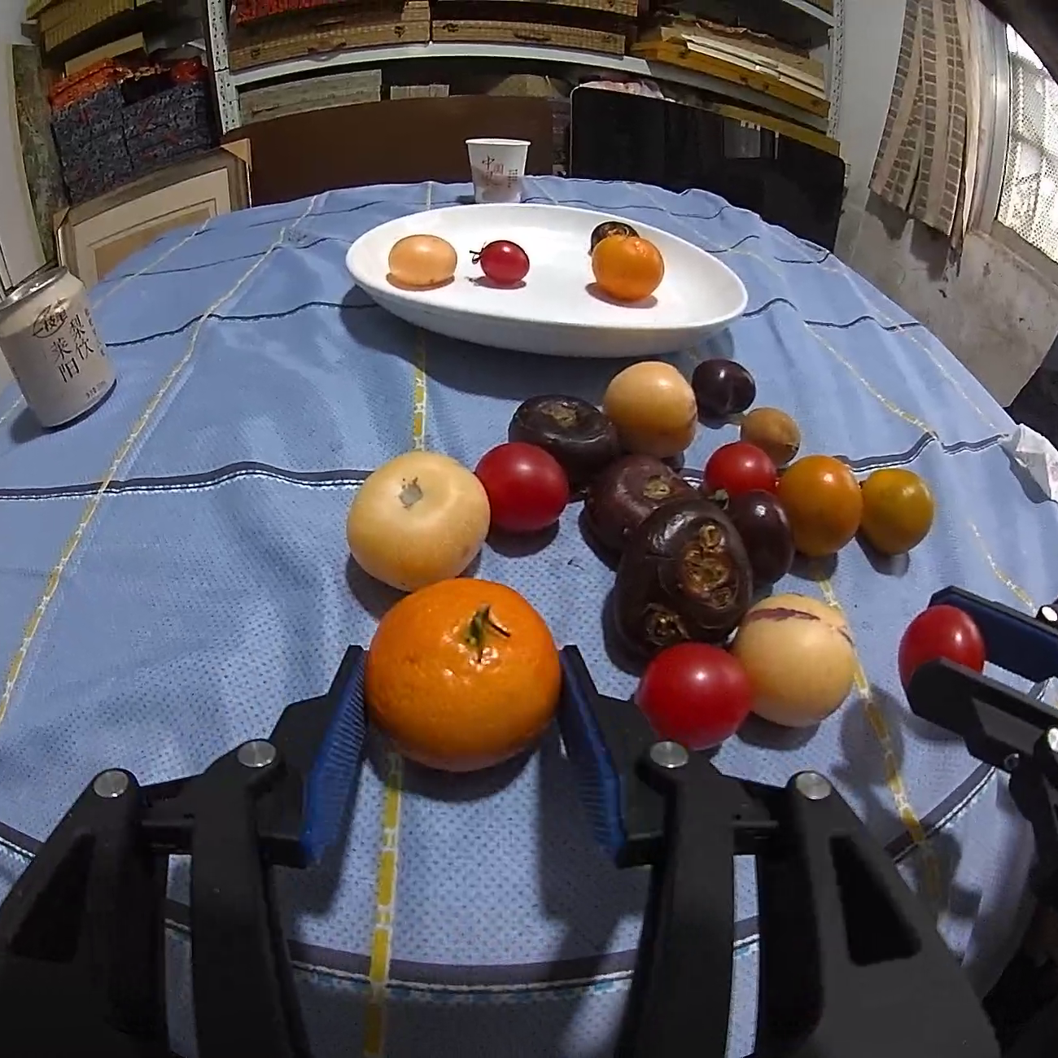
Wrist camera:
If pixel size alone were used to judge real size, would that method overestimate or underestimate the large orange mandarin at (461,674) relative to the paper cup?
Overestimate
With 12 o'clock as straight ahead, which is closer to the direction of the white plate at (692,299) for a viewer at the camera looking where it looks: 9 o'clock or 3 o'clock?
3 o'clock
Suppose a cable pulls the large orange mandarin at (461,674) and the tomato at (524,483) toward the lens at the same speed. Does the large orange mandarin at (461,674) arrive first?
Yes
